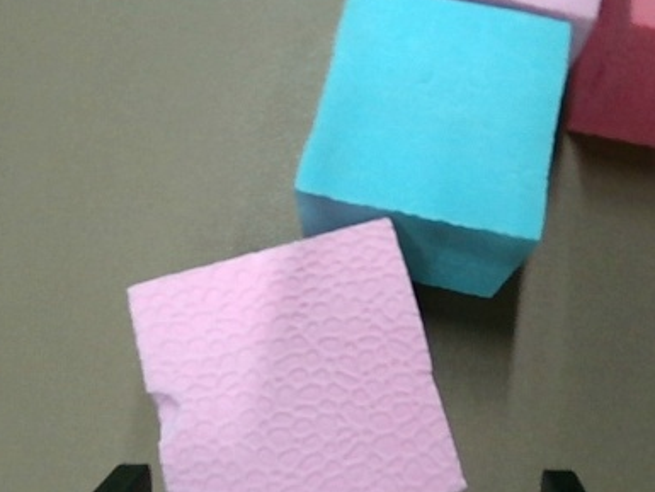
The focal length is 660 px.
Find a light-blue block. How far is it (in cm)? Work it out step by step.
Position in the image: (431, 137)
Endpoints: (319, 114), (548, 164)
Size in pixels = sqrt((548 - 319)^2 + (164 - 114)^2) = 234 px
Real size ≈ 5.6 cm
Depth = focal length * real size / size in pixels = 660 * 5.6 / 234 = 15.8 cm
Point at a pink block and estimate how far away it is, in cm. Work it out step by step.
Position in the image: (291, 387)
Endpoints: (162, 431), (430, 358)
Size in pixels = sqrt((430 - 162)^2 + (431 - 358)^2) = 278 px
Real size ≈ 5.6 cm
Depth = focal length * real size / size in pixels = 660 * 5.6 / 278 = 13.3 cm
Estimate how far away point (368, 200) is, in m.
0.15
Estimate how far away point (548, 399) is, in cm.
19.9
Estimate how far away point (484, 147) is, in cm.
15.8
